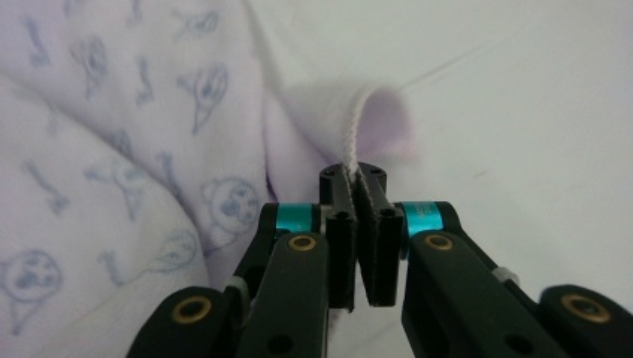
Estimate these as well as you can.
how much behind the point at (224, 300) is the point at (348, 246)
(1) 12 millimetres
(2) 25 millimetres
2

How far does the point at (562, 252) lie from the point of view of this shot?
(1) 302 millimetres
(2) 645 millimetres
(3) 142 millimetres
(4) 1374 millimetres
3

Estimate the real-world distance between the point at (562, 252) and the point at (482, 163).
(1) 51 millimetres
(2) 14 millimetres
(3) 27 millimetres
1

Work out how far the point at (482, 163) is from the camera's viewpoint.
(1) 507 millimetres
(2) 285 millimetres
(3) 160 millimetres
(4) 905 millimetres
3

